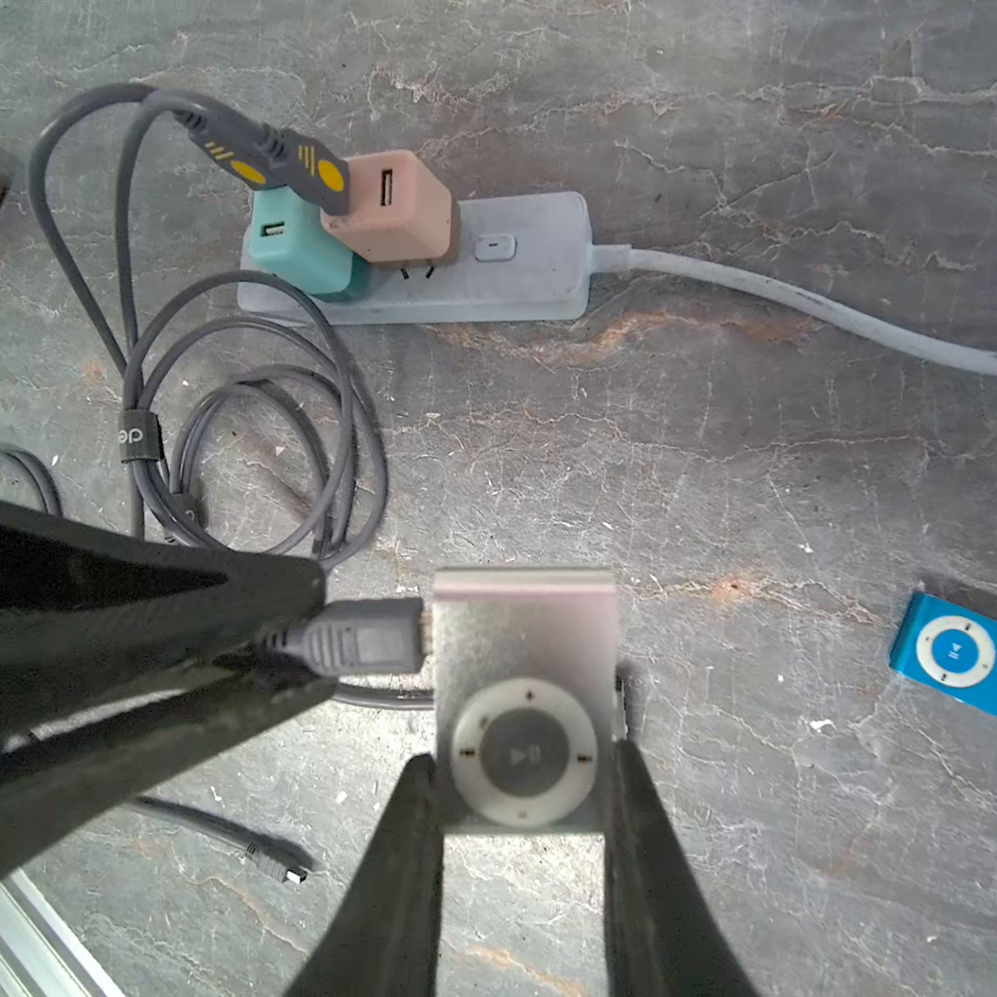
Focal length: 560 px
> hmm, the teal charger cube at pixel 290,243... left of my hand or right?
left
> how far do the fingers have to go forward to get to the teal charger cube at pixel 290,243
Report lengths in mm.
approximately 166 mm
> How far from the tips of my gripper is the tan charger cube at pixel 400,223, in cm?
approximately 18.2 cm
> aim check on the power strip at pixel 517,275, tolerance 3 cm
no
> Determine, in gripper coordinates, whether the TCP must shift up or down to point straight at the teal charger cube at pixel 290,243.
up
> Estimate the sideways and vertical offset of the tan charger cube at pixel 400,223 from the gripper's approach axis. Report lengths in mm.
left: 41 mm and up: 76 mm
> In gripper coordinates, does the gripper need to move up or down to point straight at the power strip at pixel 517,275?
up
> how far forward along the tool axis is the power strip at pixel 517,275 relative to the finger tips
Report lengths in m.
approximately 0.184 m
